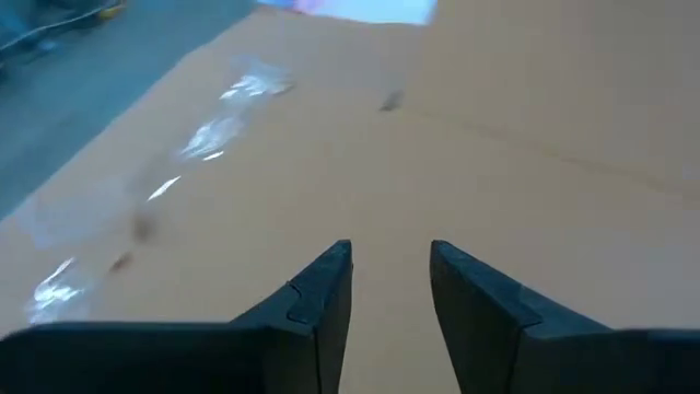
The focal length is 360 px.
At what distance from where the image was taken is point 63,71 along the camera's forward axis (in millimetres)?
2149

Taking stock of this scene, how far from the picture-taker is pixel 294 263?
0.246 m

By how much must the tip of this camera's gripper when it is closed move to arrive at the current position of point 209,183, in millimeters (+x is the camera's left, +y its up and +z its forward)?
(133, 33, 193)

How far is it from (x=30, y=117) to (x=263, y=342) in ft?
8.667

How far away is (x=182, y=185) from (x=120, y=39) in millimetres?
2558

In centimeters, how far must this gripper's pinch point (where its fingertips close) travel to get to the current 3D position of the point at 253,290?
15.6

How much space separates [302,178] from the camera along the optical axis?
0.289 metres

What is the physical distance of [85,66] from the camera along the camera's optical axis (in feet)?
7.006

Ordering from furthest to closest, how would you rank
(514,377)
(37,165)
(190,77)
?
1. (37,165)
2. (190,77)
3. (514,377)

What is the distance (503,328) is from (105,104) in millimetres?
2329

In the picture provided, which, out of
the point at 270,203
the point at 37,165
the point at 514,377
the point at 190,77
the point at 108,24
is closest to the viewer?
the point at 514,377

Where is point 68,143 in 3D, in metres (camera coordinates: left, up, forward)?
(1.426, 0.281, 1.752)

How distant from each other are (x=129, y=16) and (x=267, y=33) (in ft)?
8.681

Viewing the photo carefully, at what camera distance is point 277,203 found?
0.918ft

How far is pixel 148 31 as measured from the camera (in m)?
2.241

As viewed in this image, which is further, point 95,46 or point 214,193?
point 95,46

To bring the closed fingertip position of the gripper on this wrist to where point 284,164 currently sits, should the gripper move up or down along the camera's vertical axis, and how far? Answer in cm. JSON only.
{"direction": "up", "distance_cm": 4.9}

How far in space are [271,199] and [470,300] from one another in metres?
0.226

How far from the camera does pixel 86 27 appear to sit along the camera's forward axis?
240.2 centimetres

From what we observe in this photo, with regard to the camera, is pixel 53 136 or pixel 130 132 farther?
pixel 53 136

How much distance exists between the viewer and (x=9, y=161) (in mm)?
1756

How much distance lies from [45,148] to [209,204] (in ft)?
6.822

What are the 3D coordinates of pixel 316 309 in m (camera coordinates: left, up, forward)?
(0.007, -0.020, 0.066)

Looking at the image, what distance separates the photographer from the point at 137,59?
2.072 metres

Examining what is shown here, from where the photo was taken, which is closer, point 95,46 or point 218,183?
point 218,183

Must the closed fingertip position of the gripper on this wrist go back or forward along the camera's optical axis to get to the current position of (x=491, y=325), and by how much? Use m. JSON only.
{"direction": "back", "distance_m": 0.041}

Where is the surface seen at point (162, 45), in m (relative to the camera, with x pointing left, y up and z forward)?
(1.147, 0.929, 2.109)
